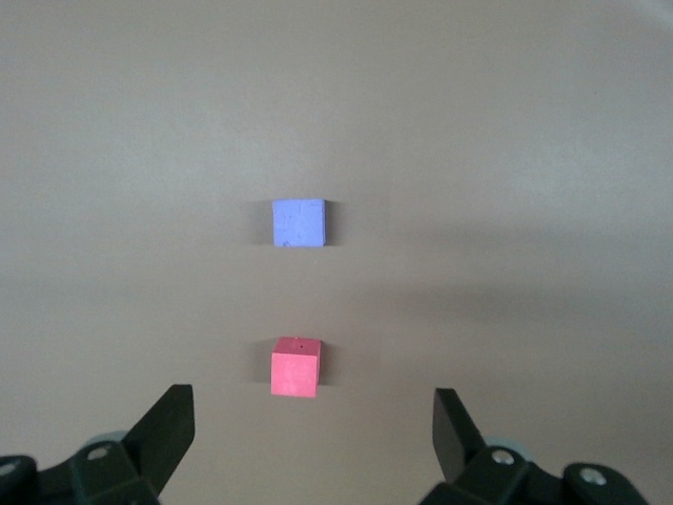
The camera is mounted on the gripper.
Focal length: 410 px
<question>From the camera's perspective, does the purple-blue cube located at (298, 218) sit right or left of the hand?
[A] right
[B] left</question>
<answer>[B]</answer>
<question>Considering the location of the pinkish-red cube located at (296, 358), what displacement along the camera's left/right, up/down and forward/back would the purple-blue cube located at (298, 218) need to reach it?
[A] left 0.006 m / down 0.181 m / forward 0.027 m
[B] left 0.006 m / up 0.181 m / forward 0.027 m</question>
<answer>[A]</answer>
